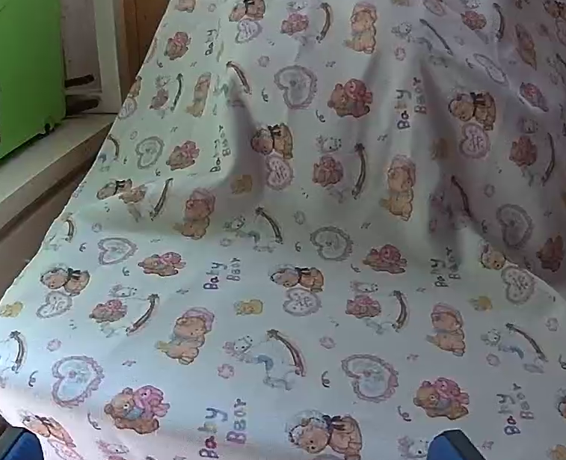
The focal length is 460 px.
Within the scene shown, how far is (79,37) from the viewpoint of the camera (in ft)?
1.853

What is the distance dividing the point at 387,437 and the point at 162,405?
0.386 ft

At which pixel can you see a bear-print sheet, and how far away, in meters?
(348,249), 0.357 meters

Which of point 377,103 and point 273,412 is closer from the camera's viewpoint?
point 273,412

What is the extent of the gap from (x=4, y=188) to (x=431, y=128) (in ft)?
1.270

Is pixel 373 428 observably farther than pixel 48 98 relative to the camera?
No

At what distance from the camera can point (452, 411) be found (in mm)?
227

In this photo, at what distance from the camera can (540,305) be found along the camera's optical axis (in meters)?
0.286

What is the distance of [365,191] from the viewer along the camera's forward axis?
359 millimetres

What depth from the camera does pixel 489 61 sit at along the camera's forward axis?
337 millimetres

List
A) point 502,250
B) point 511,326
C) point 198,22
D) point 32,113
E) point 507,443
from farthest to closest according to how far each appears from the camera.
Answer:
point 32,113
point 198,22
point 502,250
point 511,326
point 507,443

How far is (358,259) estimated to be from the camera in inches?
13.71

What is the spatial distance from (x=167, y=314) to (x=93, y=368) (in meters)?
0.061

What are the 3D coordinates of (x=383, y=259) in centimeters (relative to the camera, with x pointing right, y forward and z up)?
(7.8, 35.2, -2.1)

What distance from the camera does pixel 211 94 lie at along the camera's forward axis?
0.387 meters

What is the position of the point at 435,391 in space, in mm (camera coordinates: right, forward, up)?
(89, 240, -88)

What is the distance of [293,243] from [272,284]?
0.053m

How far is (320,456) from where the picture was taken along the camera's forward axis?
0.658 feet
